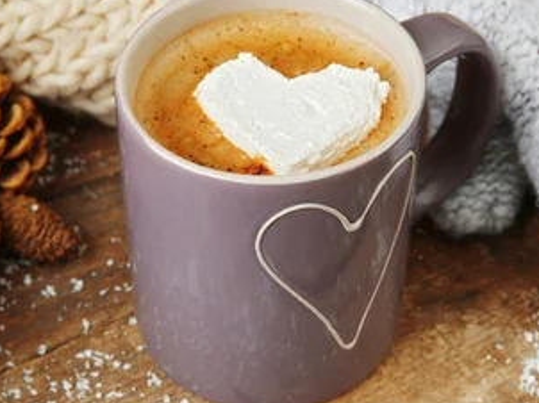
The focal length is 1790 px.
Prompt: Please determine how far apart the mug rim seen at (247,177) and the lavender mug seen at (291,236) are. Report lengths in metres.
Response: 0.022

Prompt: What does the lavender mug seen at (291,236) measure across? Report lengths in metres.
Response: 0.123

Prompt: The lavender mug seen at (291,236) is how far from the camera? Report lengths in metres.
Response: 0.477

